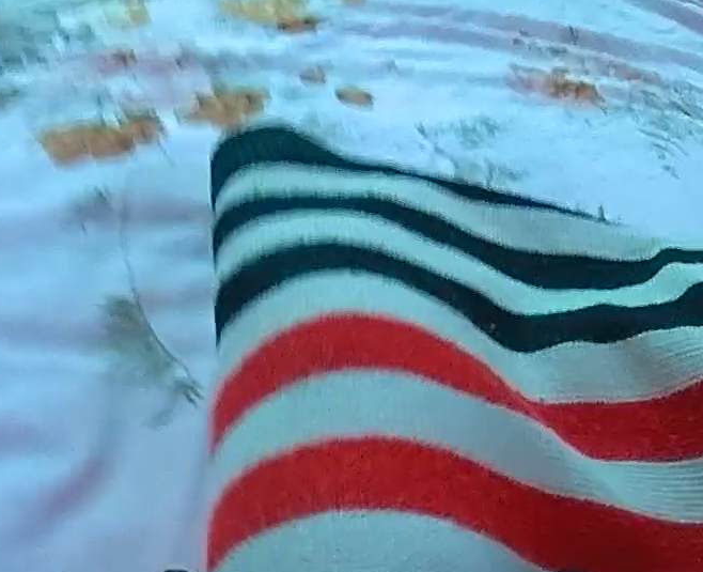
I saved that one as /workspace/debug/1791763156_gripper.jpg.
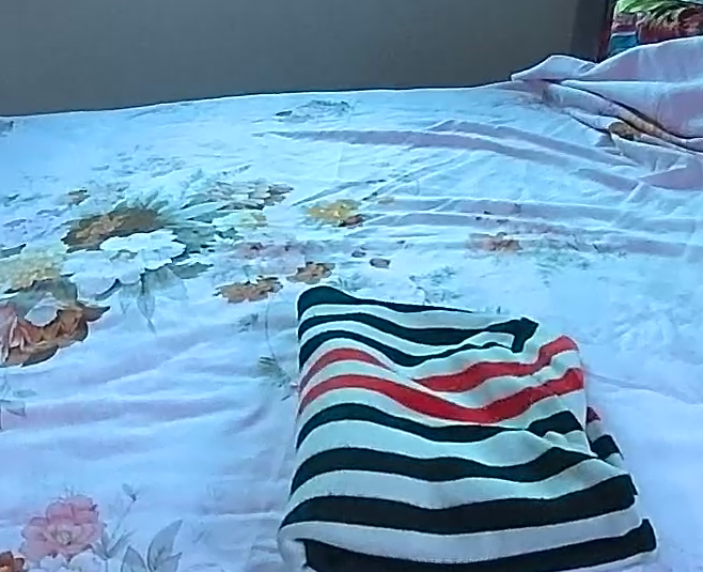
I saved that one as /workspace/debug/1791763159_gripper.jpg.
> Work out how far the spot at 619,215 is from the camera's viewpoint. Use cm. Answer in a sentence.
The estimated depth of the spot at 619,215 from the camera is 90.4 cm.
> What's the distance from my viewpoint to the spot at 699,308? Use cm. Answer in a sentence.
The scene depth at the spot at 699,308 is 72.1 cm.
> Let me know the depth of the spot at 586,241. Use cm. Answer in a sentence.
Along the camera's viewing axis, the spot at 586,241 is 85.4 cm out.
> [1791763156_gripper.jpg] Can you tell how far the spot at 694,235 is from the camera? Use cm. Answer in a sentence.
The spot at 694,235 is at a depth of 35.3 cm.
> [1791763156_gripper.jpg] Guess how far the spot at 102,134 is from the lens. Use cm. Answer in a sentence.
The image puts the spot at 102,134 at a depth of 37.1 cm.
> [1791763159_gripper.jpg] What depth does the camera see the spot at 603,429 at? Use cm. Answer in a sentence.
The camera sees the spot at 603,429 at a depth of 52.0 cm.
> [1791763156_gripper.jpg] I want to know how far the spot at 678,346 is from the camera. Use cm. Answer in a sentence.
The scene depth at the spot at 678,346 is 21.1 cm.
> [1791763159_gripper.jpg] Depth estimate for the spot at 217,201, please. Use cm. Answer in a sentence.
The depth of the spot at 217,201 is 98.6 cm.
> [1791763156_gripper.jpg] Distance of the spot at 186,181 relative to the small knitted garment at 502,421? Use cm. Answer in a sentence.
distance from the small knitted garment at 502,421 to the spot at 186,181 is roughly 21.1 cm
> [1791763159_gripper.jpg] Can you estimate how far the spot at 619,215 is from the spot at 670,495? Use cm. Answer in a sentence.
Going straight from the spot at 670,495 to the spot at 619,215 covers 47.8 cm.
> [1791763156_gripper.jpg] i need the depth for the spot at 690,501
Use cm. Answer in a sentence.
The distance from the camera to the spot at 690,501 comes out to 17.8 cm.
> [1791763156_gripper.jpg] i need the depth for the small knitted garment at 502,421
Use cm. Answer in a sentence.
Measured from the camera, the small knitted garment at 502,421 is 17.9 cm away.
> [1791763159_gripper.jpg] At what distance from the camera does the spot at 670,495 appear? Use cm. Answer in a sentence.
The spot at 670,495 is at a depth of 49.4 cm.
